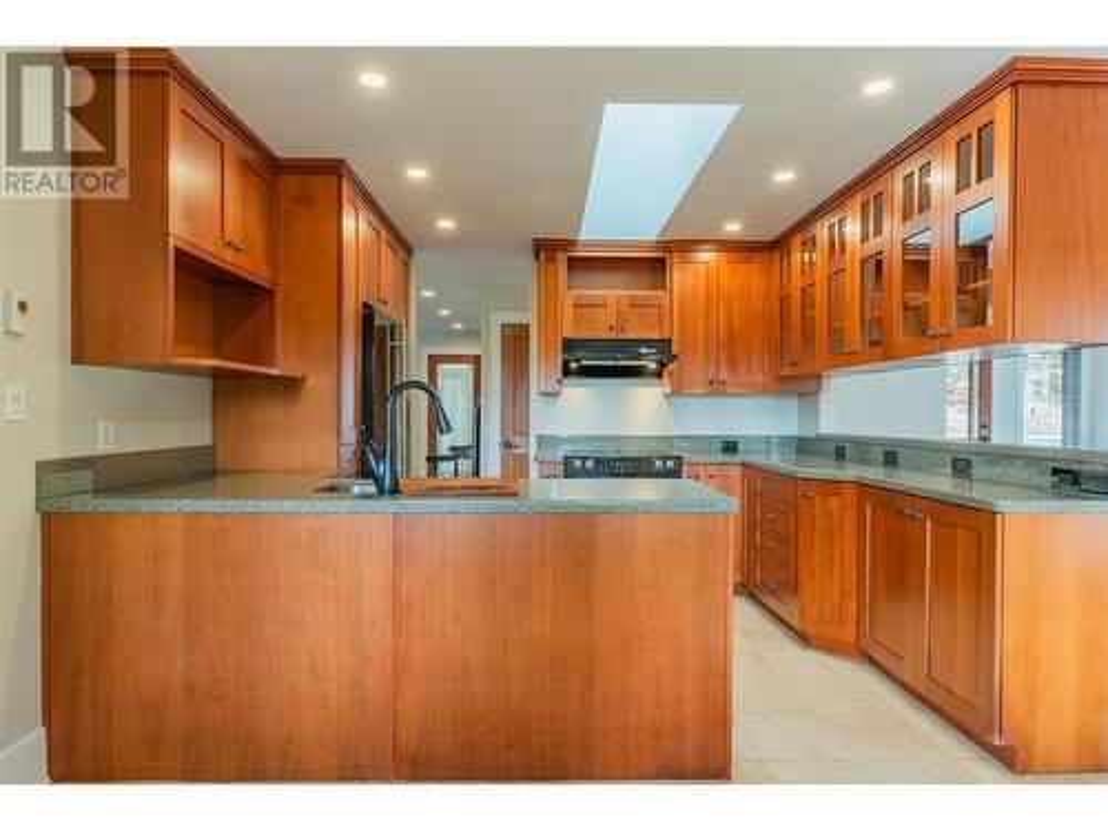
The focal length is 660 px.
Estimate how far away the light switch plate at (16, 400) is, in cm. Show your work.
Opposite edges: (14, 383), (14, 421)
Actual size: about 11.4 cm
Apparent size = 421 - 383 = 38 px
Depth = focal length * actual size / apparent size = 660 * 11.4 / 38 = 198.0 cm
